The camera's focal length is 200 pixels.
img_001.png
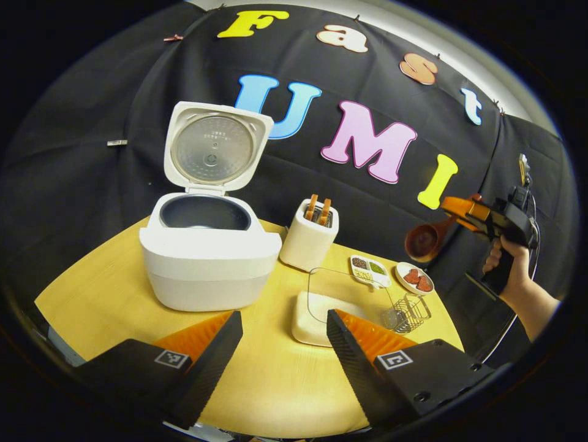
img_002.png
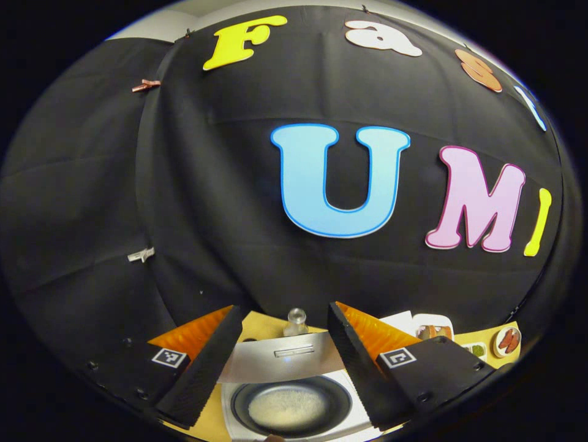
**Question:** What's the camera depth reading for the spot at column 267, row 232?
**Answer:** Its depth is about 0.527 m.

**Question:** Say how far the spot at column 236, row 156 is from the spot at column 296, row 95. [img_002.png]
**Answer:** I'd say 0.252 m.

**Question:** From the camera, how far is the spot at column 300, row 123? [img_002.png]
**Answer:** Approximately 0.433 m.

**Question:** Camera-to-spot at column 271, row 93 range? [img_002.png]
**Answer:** The spot at column 271, row 93 sits about 0.417 m away.

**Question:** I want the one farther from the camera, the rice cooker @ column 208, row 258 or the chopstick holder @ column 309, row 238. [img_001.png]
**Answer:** the chopstick holder

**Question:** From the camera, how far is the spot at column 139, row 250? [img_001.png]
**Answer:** It's roughly 0.396 m from the lens.

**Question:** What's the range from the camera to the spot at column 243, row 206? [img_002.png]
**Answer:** 0.522 m from the camera.

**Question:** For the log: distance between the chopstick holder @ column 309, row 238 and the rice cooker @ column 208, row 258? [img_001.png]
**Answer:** approx 0.313 m

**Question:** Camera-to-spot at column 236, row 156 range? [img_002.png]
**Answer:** I'd estimate 0.498 m.

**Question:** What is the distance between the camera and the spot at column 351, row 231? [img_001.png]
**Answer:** I'd say 0.839 m.

